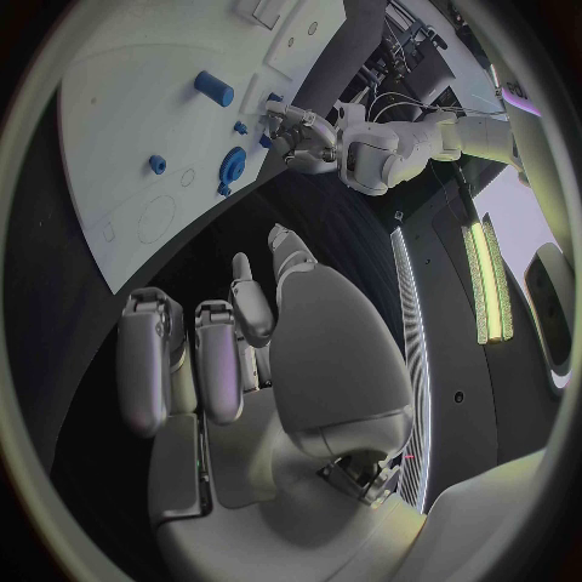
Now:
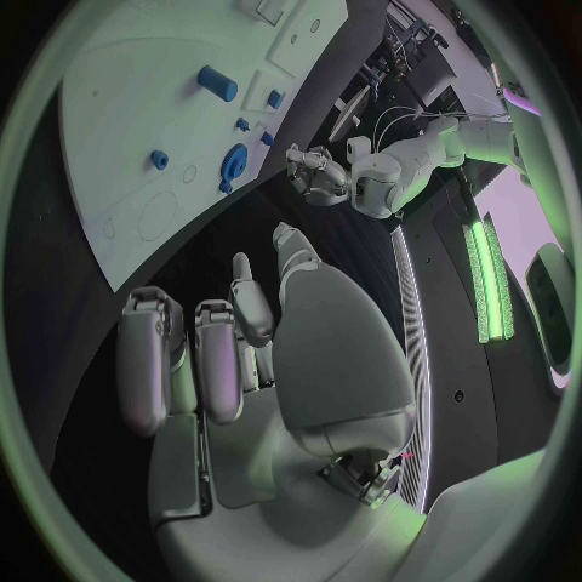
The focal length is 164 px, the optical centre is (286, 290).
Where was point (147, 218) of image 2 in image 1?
[146, 221]
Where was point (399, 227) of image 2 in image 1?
[398, 228]
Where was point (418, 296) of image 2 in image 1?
[418, 299]
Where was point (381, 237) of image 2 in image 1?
[381, 238]
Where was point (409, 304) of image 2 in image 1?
[409, 309]
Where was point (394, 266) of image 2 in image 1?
[394, 268]
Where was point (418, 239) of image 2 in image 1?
[418, 241]
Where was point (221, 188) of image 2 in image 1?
[219, 191]
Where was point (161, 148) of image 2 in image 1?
[159, 153]
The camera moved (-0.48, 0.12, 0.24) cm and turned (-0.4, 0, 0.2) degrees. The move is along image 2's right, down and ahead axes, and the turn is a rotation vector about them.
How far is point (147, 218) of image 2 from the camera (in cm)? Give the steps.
Same point in image 1: (146, 221)
Lens distortion: too large to triangulate
Depth by eye ≈ 15.1 cm
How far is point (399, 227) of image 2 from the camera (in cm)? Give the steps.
Same point in image 1: (398, 228)
Lens distortion: too large to triangulate
Depth by eye ≈ 244.9 cm
